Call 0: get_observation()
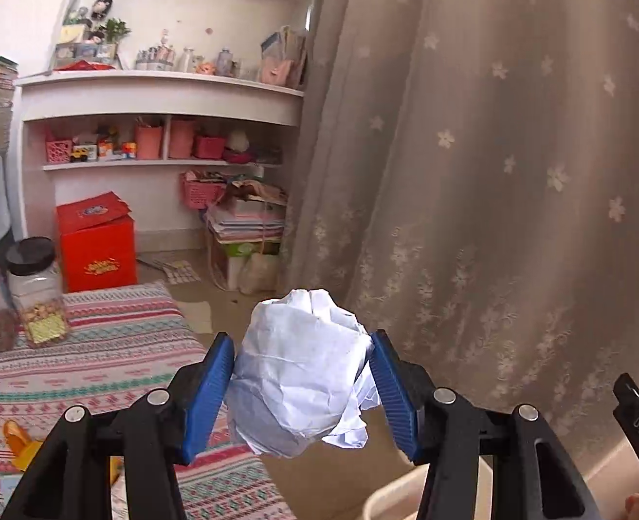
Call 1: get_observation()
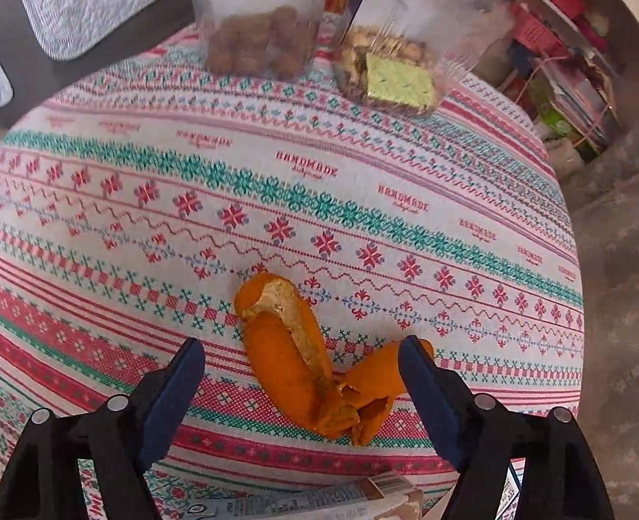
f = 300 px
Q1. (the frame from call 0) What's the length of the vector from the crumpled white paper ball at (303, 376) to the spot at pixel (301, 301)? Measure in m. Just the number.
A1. 0.032

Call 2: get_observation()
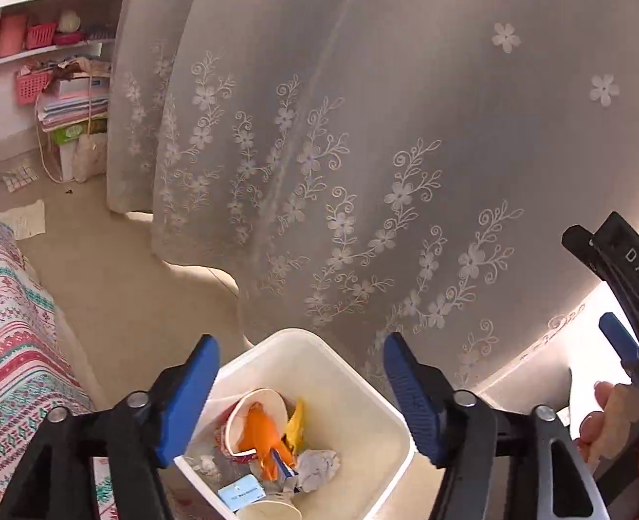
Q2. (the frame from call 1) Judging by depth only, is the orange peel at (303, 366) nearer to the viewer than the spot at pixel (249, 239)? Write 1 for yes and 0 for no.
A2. 1

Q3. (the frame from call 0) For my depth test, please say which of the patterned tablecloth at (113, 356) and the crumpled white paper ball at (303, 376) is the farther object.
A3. patterned tablecloth

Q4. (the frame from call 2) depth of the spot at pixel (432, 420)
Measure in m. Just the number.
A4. 0.072

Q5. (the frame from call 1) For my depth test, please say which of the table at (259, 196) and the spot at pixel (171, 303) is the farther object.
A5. table at (259, 196)

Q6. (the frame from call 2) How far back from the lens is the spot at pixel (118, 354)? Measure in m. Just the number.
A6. 0.478

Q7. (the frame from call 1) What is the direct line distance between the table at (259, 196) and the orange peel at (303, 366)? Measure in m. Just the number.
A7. 0.102

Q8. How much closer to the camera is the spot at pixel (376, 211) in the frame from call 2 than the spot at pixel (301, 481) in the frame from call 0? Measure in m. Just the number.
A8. 0.140

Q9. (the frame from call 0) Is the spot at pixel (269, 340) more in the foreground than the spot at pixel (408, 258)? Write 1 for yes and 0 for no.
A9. 1

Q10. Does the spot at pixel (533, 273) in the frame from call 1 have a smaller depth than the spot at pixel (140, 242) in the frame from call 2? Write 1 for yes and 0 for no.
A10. 1

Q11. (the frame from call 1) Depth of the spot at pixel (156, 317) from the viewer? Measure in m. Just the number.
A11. 0.139

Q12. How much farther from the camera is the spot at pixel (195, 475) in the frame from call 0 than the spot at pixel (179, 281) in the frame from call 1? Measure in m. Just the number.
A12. 0.114

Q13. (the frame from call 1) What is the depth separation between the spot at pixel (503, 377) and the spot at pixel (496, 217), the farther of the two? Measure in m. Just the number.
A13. 0.042

